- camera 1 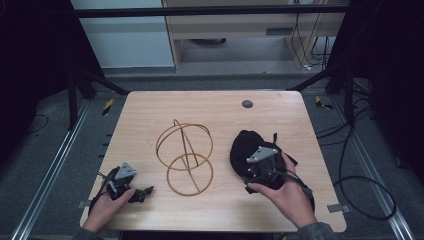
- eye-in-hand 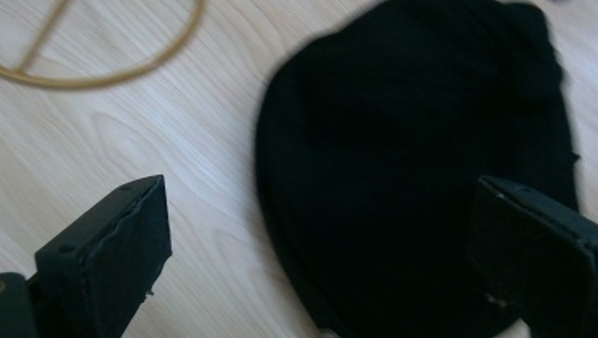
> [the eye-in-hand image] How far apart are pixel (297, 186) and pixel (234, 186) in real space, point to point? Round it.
approx. 2 inches
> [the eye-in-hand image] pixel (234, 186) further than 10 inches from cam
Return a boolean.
false
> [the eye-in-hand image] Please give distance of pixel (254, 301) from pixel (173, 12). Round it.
approx. 8 inches
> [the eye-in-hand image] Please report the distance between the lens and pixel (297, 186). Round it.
approx. 7 inches
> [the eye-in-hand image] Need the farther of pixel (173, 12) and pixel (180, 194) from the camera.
pixel (173, 12)
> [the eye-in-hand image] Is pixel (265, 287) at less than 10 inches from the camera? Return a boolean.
true
